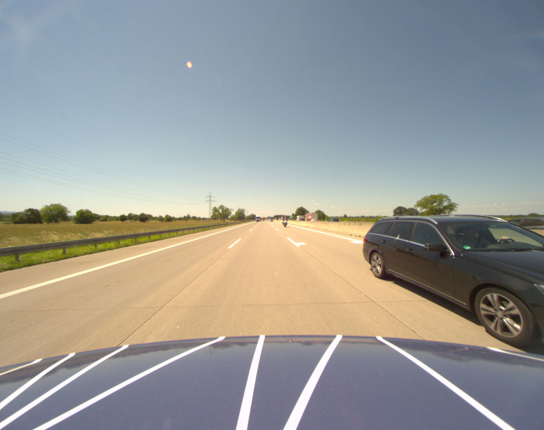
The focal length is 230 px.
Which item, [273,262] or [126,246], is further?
[126,246]

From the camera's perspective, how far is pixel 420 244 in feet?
19.0

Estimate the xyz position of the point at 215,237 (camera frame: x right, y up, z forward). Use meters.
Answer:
(-5.32, -2.12, 20.83)

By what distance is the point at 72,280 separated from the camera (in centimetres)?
645

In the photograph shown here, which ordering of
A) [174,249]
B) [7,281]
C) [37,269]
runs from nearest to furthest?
[7,281] → [37,269] → [174,249]

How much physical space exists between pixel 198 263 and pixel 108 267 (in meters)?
3.27

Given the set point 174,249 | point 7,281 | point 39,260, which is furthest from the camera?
point 174,249

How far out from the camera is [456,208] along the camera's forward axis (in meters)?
79.1

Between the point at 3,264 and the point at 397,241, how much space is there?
13370 millimetres

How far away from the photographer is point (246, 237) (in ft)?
65.0

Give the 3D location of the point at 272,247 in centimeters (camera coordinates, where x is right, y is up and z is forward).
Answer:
(0, -187, 1289)

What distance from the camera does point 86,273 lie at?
24.2ft

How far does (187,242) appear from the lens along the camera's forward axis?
17.1 meters

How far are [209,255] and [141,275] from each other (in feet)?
12.5

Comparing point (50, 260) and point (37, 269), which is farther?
point (50, 260)

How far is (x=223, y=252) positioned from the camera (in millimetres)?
11327

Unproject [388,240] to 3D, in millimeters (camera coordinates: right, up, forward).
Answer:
(3176, -716, 6400)

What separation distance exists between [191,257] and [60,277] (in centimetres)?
446

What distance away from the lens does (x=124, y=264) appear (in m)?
8.74

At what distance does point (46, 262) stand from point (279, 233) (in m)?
18.4

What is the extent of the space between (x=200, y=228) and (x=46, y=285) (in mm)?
32222

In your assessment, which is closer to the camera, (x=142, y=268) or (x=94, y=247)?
(x=142, y=268)

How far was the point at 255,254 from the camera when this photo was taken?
10517 millimetres
